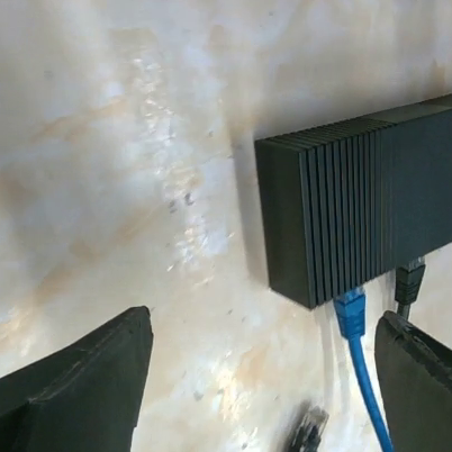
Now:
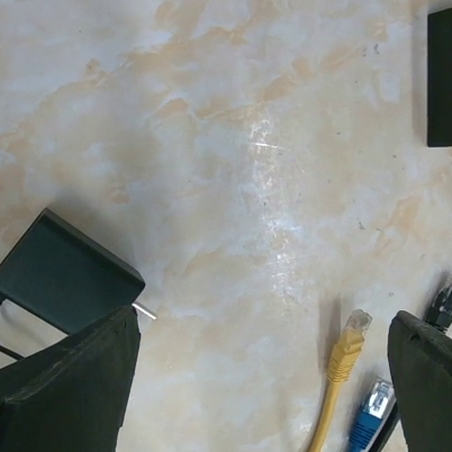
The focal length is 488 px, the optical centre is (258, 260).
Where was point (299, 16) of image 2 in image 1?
[66, 187]
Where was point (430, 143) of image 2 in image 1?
[272, 285]
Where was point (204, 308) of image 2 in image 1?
out of view
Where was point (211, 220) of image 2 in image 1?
out of view
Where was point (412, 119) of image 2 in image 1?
[247, 263]
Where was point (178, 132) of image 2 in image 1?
out of view
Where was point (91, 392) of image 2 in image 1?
on the gripper
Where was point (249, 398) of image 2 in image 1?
out of view
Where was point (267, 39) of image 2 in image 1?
[21, 230]
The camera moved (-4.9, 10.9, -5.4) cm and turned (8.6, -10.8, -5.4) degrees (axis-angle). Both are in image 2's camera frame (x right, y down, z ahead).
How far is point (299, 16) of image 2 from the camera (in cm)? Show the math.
Same point in image 1: (66, 187)
Lens distortion: small
With the camera's turn undone = (66, 187) rotated by (-8.6, 10.8, 5.4) degrees = (171, 250)
Shift in y = 250 - 16 = 234 px
Pixels from centre = 250 - 260 = -10 px
Depth = (focal length * move down - pixels from centre * move ahead) / shift = (488 * 10.9 - (-10) * (-5.4)) / 234 = (5319.2 - 54) / 234 = 5265.2 / 234 = 22.5 cm
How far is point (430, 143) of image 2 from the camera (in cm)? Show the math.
Same point in image 1: (272, 285)
Lens distortion: small
With the camera's turn undone = (272, 285) rotated by (-8.6, 10.8, 5.4) degrees = (361, 367)
Shift in y = 367 - 143 = 224 px
Pixels from centre = 367 - 260 = 107 px
Depth = (focal length * move down - pixels from centre * move ahead) / shift = (488 * 10.9 - 107 * (-5.4)) / 224 = (5319.2 - (-577.8)) / 224 = 5897 / 224 = 26.3 cm
